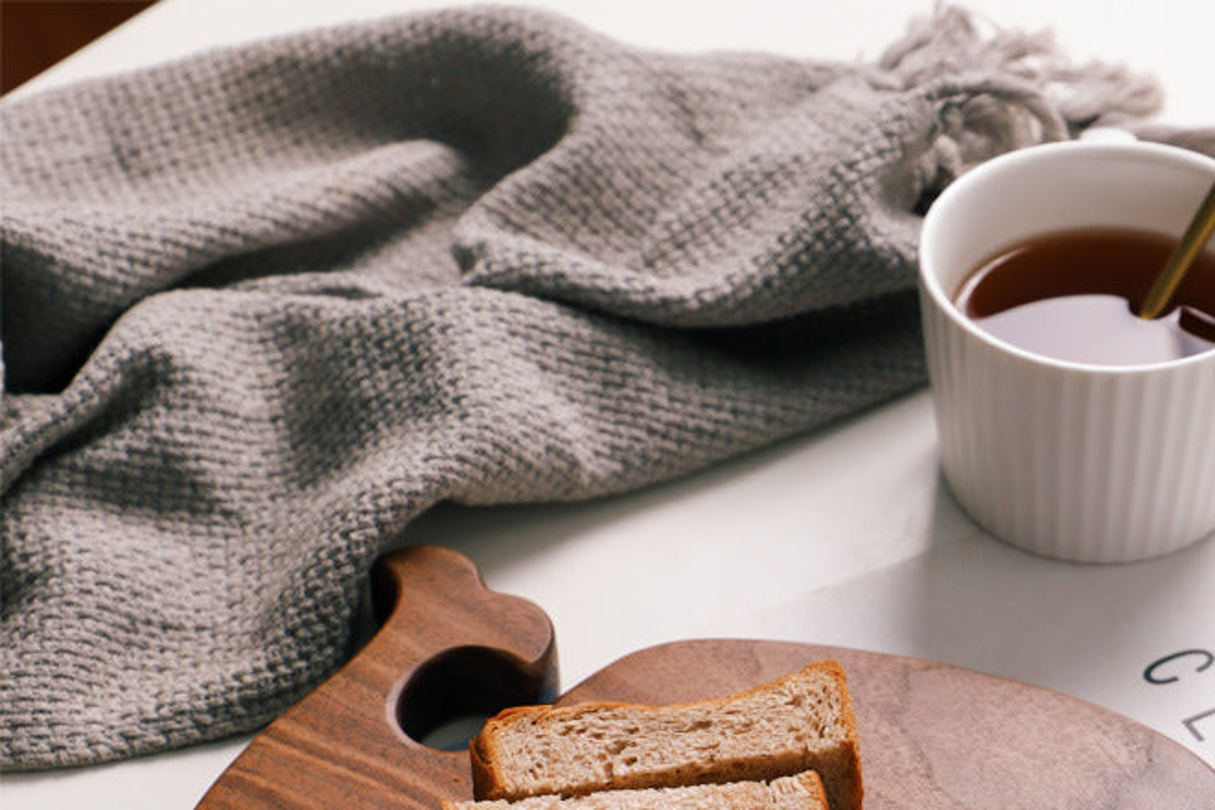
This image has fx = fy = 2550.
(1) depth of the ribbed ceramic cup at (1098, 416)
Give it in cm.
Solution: 57.0
